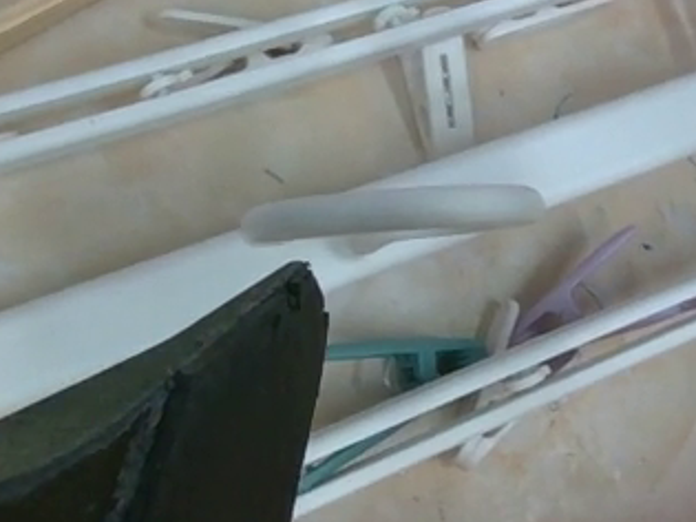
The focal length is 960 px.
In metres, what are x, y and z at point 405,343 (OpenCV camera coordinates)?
(0.019, 0.026, 0.309)

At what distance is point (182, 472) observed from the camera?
0.331 feet

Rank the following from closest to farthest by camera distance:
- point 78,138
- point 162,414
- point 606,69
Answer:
point 162,414 → point 78,138 → point 606,69

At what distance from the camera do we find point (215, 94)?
0.30 metres

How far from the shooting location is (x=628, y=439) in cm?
32.4

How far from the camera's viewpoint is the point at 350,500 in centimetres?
30.9

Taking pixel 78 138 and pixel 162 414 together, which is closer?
pixel 162 414

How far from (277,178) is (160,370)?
213mm

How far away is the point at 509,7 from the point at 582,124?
0.04m

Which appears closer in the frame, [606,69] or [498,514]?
[498,514]

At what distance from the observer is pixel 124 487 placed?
0.293ft

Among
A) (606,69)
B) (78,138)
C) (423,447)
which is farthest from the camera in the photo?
(606,69)

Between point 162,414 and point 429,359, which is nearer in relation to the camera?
point 162,414

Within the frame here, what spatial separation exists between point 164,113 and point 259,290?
0.591ft

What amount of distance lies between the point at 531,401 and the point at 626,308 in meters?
0.04

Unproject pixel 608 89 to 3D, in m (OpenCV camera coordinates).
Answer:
(0.096, -0.063, 0.338)

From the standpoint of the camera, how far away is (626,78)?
1.115ft

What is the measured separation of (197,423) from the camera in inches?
4.12

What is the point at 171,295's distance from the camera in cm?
27.4

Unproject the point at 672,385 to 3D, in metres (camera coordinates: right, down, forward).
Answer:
(0.115, 0.045, 0.329)

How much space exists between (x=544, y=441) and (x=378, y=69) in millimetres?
137

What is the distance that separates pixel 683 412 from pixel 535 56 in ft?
0.45

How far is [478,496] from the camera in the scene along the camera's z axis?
315 millimetres
